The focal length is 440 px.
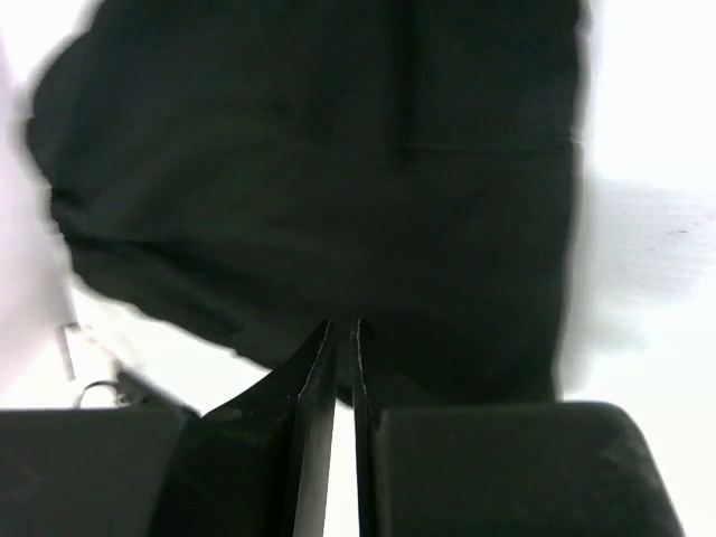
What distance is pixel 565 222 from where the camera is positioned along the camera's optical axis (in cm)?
16.8

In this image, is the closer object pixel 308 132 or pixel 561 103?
pixel 561 103

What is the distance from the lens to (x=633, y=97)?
0.470 feet

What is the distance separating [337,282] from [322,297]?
1.6 cm

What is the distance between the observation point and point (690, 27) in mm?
130

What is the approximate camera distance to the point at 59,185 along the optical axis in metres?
0.354

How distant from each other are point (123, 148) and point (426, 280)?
0.762ft

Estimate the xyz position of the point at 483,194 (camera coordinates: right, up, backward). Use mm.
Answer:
(51, 32, -182)

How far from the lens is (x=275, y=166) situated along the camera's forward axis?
23.9cm

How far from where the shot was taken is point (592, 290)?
168mm

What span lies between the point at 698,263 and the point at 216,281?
0.260 metres

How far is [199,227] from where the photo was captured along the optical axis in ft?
0.944

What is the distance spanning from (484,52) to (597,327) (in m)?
0.113

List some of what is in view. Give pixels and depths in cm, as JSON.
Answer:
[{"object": "trousers", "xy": [336, 167], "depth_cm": 21.8}]

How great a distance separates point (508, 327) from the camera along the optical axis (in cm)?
19.4

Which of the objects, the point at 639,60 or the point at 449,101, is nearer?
the point at 639,60

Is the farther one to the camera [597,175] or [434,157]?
[434,157]

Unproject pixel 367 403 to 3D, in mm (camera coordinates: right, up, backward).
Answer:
(1, -23, -79)
